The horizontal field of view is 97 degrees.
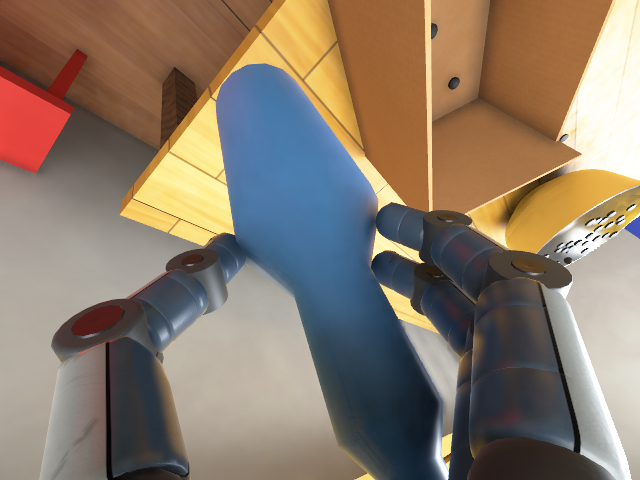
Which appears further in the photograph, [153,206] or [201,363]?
[201,363]

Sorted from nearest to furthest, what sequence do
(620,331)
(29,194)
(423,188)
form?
(423,188), (29,194), (620,331)

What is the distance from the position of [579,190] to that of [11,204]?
149.8 cm

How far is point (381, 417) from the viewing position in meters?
0.069

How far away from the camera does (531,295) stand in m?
0.060

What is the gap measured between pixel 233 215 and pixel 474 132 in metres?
0.652

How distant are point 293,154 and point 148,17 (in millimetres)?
1200

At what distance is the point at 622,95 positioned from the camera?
85.5 centimetres

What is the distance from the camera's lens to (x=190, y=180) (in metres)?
0.581

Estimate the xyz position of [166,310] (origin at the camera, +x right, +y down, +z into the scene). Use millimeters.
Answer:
(-46, 21, 86)

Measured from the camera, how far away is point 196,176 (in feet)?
1.901

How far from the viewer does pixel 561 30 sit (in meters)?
0.436

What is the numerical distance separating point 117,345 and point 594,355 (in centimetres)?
359.3

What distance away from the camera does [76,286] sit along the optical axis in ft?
2.057

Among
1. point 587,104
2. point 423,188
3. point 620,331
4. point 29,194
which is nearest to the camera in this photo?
point 423,188

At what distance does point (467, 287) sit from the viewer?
0.081 metres

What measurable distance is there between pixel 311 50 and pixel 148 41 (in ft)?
2.705

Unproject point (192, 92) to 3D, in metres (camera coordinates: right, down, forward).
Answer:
(-0.450, -0.521, 1.007)

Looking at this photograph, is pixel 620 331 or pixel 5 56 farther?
pixel 620 331

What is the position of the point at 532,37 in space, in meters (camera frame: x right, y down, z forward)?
(0.360, -0.343, 0.483)

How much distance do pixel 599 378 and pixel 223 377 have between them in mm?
3235

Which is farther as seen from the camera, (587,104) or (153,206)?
(587,104)

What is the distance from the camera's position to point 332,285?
94mm
